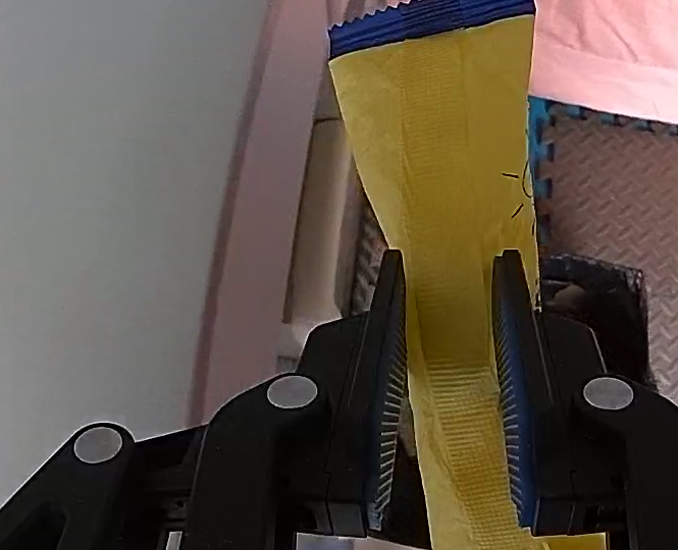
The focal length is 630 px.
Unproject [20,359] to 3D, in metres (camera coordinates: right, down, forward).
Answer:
(-0.109, 0.033, 0.195)

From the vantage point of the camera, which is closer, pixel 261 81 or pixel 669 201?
pixel 261 81

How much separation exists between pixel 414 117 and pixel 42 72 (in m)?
0.17

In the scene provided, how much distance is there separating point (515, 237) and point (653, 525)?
68 millimetres

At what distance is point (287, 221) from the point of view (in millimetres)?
350

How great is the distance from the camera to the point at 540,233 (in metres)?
0.94

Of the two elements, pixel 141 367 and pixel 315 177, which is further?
pixel 315 177

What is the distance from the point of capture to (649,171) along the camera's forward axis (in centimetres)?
94.5

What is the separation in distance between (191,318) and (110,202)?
4.9 cm

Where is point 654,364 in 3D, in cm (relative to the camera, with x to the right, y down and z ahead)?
(47.4, 15.7, 88.4)

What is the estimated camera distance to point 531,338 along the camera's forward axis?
91 millimetres

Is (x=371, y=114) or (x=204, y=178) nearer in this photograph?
(x=371, y=114)

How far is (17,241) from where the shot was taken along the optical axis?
0.20 meters

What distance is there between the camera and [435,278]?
120 millimetres

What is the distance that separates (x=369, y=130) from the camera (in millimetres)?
123

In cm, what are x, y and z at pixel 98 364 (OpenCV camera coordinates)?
(-7.8, 3.2, 19.4)

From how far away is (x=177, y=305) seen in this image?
0.20 metres

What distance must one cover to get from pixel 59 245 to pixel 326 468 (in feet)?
0.52

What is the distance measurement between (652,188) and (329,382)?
3.289 feet

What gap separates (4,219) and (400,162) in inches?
6.20

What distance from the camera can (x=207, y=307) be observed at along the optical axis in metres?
0.20

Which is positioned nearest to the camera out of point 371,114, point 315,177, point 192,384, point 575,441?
point 575,441

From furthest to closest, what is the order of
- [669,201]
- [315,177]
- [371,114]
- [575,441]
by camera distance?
[669,201] > [315,177] > [371,114] > [575,441]
